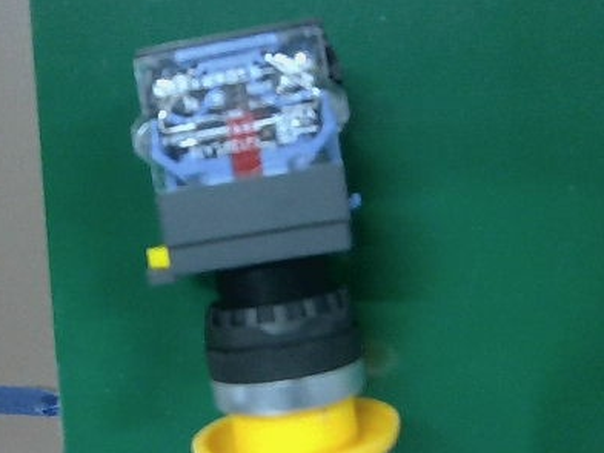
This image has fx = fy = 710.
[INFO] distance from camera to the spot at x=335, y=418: 0.128 m
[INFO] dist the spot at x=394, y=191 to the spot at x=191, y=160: 0.042 m
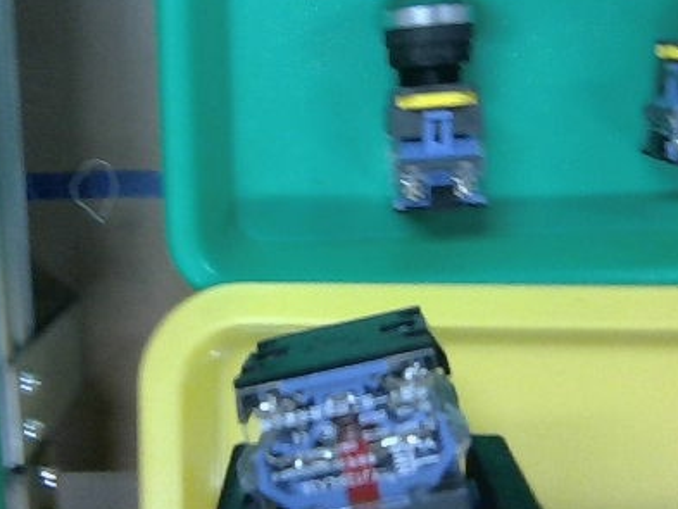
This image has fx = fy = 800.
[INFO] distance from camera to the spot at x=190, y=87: 0.260 m
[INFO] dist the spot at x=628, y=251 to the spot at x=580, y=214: 0.021 m
